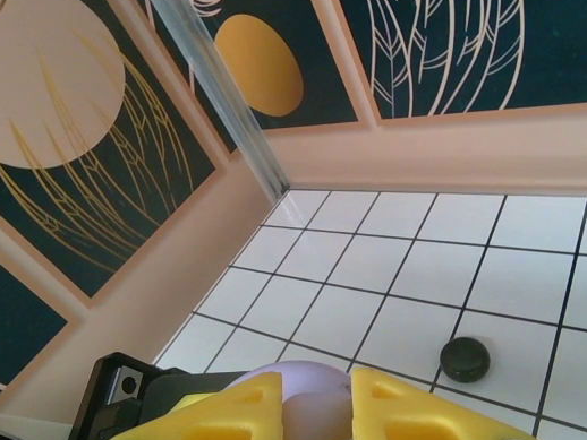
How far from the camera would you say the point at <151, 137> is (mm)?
I'd say 723mm.

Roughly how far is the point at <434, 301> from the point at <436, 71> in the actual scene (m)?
Approximately 0.297m.

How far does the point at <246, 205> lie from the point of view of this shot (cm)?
Close to 88.4cm.

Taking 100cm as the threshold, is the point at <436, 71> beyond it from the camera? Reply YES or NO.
NO

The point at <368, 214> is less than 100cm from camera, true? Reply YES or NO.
YES

